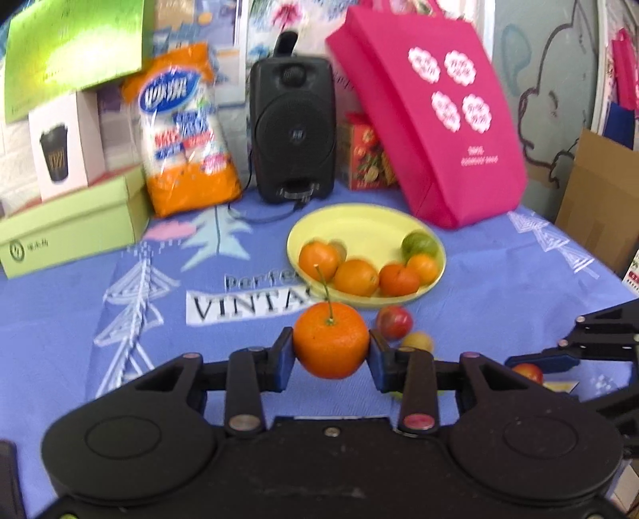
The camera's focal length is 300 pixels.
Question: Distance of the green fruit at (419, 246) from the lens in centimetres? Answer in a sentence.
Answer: It's about 31.2 centimeters away.

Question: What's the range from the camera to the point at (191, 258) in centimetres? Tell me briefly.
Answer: Depth: 31.7 centimeters.

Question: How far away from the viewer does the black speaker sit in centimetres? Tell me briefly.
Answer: Looks like 37.6 centimeters.

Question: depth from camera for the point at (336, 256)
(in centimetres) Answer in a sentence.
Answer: It's about 28.3 centimeters away.

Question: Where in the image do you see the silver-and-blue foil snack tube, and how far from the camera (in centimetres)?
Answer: No silver-and-blue foil snack tube in view, so I can't say.

